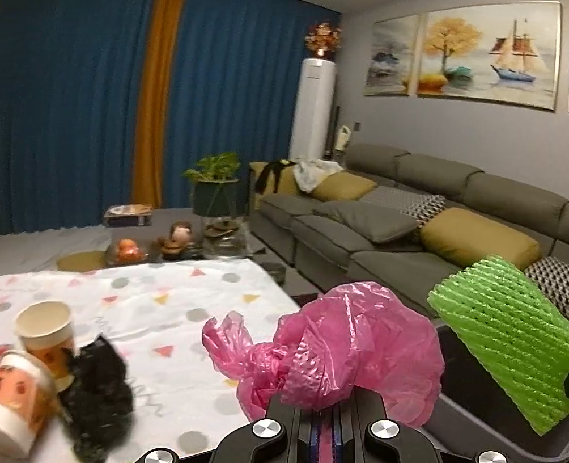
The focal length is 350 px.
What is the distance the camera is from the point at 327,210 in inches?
86.33

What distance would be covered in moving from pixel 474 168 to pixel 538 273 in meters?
0.941

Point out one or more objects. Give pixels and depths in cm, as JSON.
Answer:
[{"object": "pink bag", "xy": [359, 356], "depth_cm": 10.1}]

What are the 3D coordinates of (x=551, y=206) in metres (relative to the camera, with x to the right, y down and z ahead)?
(1.363, -0.181, 1.396)

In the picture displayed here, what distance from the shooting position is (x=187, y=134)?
123.34 inches

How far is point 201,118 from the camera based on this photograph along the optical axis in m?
3.146

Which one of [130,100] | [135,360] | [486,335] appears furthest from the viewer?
[130,100]

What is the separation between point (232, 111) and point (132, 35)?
1296 mm

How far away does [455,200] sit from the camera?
197.8cm

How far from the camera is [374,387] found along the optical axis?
107 millimetres

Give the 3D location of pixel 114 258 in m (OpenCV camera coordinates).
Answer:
(-0.613, 0.078, 1.135)

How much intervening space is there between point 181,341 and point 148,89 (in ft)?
10.039

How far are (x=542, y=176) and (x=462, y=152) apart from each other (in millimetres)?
645

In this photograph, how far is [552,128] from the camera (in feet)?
4.981

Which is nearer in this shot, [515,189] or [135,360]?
[135,360]

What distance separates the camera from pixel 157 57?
109.63 inches

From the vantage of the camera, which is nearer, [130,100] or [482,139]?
[482,139]

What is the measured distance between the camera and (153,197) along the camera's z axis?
3.112m
